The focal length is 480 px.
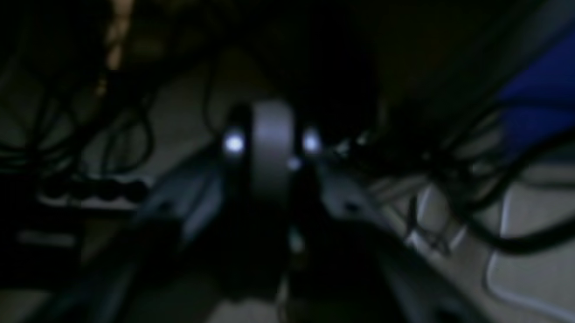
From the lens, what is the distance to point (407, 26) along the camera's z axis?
450mm

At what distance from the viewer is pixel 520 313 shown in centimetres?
41.3

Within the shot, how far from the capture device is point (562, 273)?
0.426 m

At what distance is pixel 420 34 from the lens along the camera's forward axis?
45.1 cm

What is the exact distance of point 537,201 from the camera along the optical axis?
43.8 cm

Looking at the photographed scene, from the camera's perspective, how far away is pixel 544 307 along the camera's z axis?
41.6 centimetres
